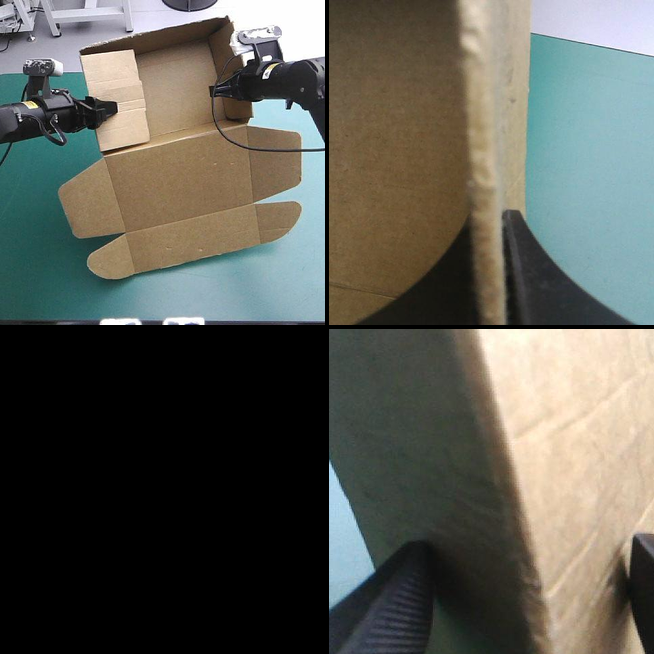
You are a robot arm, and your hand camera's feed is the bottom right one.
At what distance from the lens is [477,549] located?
0.099 metres

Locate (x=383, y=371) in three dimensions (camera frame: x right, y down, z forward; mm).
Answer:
(-23, -26, 96)

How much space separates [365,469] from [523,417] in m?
0.065

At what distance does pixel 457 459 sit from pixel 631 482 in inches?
2.40

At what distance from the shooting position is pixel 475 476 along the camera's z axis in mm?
87

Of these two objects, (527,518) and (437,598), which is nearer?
(527,518)

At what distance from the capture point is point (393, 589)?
0.095m

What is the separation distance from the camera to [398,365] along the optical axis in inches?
3.54

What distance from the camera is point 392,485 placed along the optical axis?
0.121 metres

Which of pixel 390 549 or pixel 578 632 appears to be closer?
pixel 578 632

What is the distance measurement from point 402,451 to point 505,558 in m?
0.036

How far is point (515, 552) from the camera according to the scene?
0.089 m

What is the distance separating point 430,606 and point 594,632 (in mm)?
41

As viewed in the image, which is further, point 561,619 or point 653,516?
point 653,516

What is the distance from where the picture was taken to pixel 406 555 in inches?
4.28

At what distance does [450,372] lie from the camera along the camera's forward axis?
7.8 centimetres

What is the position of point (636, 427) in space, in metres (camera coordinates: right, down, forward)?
(0.043, -0.019, 0.129)

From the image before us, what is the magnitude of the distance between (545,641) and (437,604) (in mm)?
46

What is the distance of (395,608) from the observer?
9.6cm

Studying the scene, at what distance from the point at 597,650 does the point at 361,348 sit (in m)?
0.091

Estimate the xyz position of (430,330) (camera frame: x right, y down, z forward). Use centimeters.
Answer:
(-1.1, -2.8, 7.7)
